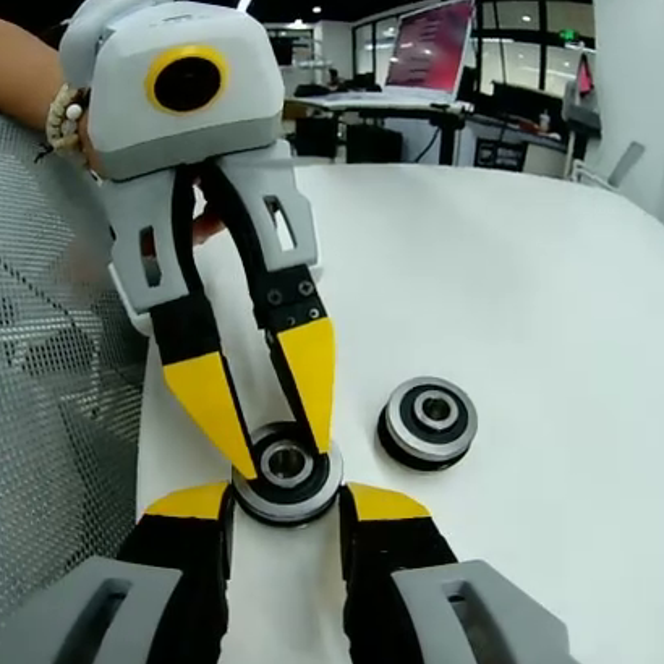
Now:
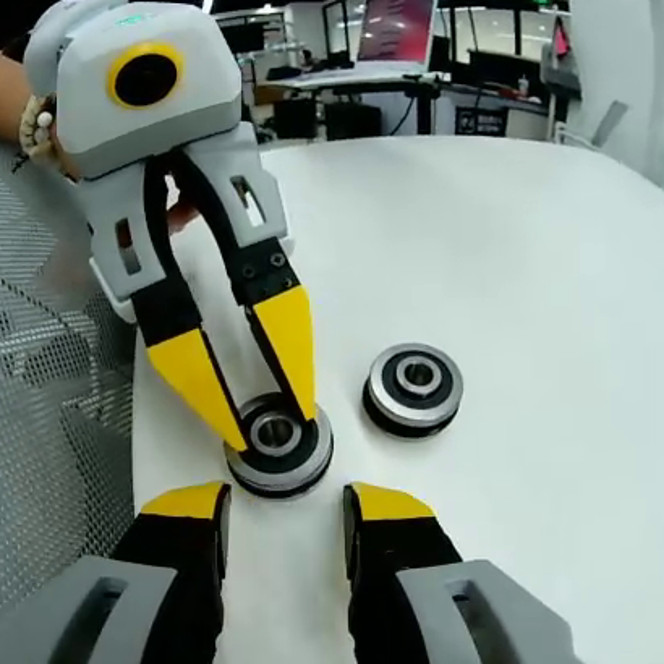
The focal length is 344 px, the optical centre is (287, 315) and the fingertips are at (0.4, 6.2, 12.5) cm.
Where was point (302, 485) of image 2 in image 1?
[310, 517]
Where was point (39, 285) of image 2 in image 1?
[50, 281]
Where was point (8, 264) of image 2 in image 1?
[21, 255]
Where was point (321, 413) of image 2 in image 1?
[334, 448]
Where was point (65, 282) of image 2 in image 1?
[77, 280]
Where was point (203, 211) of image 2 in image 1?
[230, 226]
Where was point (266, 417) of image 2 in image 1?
[278, 445]
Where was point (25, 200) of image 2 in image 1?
[46, 191]
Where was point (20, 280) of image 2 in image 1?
[31, 273]
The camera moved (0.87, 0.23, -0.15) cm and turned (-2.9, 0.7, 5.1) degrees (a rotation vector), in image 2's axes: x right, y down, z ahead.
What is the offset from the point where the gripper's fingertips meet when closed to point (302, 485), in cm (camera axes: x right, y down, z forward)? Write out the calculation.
Match in image 1: (310, 517)
Lens distortion: too large to triangulate
Estimated depth ≈ 11.4 cm
Right of the camera ≈ 0.5 cm
Down from the camera ≈ 6.2 cm
From the fingertips = (right, down, depth) − fingertips = (0.5, 6.2, 11.4) − (0.4, 6.2, 12.5) = (0.1, 0.0, -1.1) cm
Between the fingers? yes
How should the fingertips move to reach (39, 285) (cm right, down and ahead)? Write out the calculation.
Match in image 1: (50, 281)
Lens distortion: too large to triangulate
Estimated depth ≈ 17.4 cm
Right of the camera ≈ -15.6 cm
Down from the camera ≈ -1.9 cm
From the fingertips = (right, down, depth) − fingertips = (-15.6, -1.9, 17.4) − (0.4, 6.2, 12.5) = (-16.0, -8.1, 4.9) cm
Between the fingers? no
